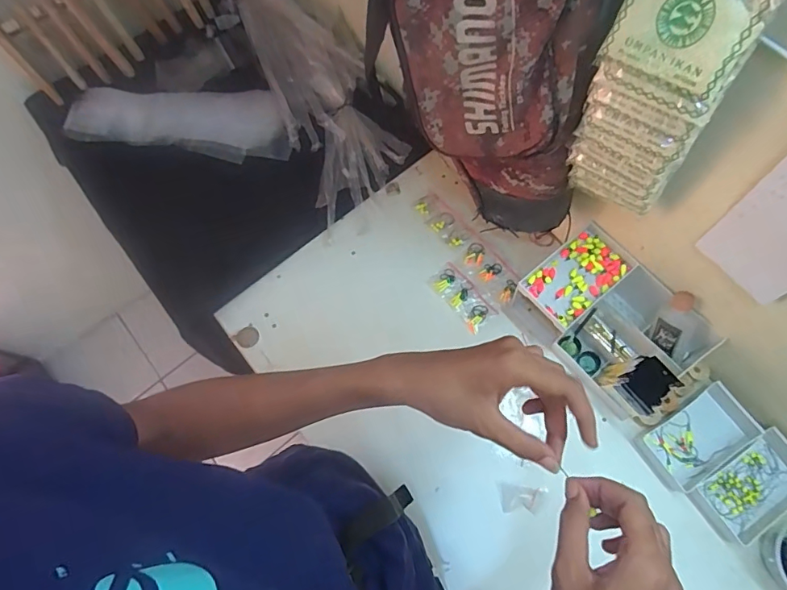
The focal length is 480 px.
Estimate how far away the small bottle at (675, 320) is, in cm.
64.3
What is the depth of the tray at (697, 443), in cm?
65.5
